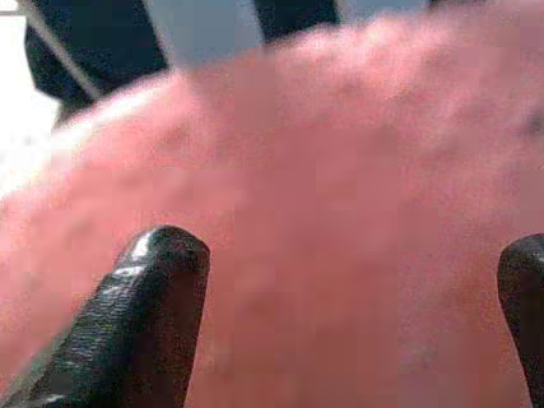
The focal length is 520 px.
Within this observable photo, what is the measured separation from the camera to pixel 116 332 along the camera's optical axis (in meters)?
0.067

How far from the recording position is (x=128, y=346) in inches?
2.60

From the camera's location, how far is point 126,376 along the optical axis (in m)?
0.063

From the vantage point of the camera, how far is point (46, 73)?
2.754 feet

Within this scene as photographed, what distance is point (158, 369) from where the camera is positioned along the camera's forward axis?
74 millimetres

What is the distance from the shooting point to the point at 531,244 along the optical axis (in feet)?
0.292

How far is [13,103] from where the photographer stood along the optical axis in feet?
3.057

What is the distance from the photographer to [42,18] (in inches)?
28.09

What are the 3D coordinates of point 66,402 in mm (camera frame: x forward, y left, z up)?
(57, 22, -22)

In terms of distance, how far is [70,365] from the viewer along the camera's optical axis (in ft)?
0.205
